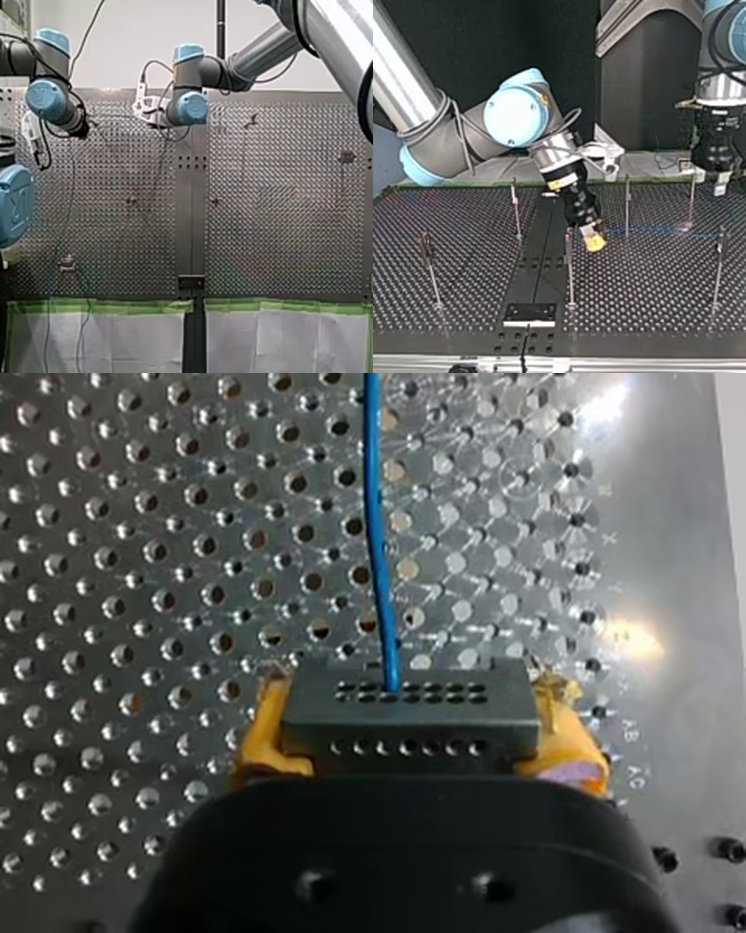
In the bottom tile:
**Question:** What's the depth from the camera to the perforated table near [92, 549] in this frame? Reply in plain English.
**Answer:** The perforated table near [92, 549] sits about 298 millimeters away.

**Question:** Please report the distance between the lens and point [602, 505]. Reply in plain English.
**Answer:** Point [602, 505] sits about 296 millimeters away.

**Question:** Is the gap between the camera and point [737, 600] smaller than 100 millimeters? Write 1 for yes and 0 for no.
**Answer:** 0

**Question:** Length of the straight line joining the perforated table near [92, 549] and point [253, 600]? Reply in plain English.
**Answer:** Looks like 67 millimeters.

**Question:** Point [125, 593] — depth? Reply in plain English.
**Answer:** 299 millimeters.

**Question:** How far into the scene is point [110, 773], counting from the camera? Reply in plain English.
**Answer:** Maybe 305 millimeters.

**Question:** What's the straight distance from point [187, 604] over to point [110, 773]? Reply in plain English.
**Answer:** Approximately 79 millimeters.

